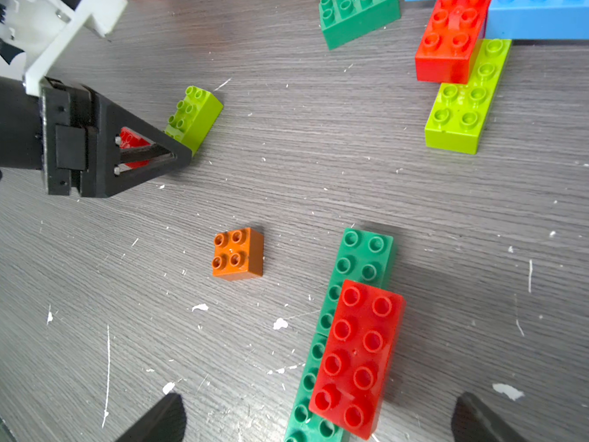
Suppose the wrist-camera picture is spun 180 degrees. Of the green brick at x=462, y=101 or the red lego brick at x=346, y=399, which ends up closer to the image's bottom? the green brick
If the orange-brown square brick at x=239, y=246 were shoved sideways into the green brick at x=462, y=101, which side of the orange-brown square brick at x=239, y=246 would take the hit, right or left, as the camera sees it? right
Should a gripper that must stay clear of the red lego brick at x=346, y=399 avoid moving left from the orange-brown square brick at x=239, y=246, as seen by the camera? no
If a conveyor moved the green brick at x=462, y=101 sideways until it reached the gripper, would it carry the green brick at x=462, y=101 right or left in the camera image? left
